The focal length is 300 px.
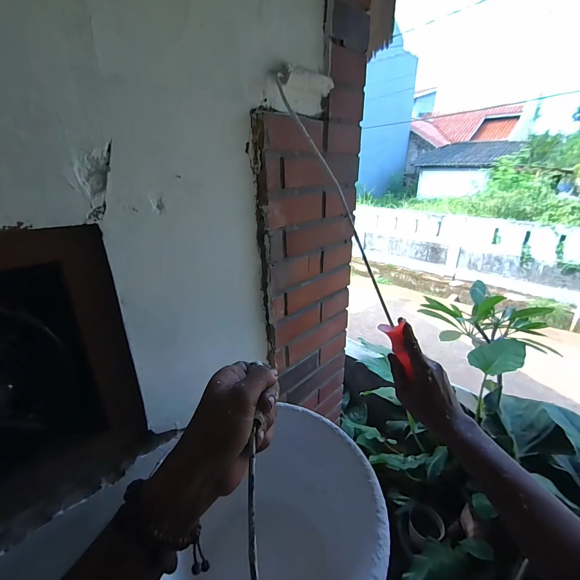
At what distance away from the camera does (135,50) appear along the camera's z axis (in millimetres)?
341

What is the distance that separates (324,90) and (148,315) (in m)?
0.483

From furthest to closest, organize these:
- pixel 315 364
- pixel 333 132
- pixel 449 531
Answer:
pixel 449 531 → pixel 315 364 → pixel 333 132

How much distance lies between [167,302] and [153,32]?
33.3 cm

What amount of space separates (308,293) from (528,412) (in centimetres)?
119.1

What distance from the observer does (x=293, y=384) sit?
0.703 meters

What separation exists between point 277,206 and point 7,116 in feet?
1.137

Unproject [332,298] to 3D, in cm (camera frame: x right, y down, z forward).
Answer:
(10.4, 2.2, 73.9)

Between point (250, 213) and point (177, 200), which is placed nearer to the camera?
point (177, 200)

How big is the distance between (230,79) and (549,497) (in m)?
0.665

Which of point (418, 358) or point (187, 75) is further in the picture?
point (418, 358)

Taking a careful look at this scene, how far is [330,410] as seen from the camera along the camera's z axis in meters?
0.863

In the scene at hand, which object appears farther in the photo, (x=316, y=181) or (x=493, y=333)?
(x=493, y=333)

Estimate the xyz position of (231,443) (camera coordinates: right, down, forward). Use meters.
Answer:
(-0.048, 0.126, 0.248)

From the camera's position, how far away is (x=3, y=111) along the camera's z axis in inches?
10.94

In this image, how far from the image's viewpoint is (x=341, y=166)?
2.077 ft

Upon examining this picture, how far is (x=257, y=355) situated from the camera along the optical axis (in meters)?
0.611

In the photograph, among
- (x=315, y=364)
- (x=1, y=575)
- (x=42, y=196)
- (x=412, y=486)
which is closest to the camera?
(x=42, y=196)

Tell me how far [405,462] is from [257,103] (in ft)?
4.226

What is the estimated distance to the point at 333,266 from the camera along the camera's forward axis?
2.312ft

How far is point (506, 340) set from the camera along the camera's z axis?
4.264ft

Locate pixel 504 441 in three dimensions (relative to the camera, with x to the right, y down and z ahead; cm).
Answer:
(77.6, 54.9, 109.0)

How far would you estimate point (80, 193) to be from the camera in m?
0.335
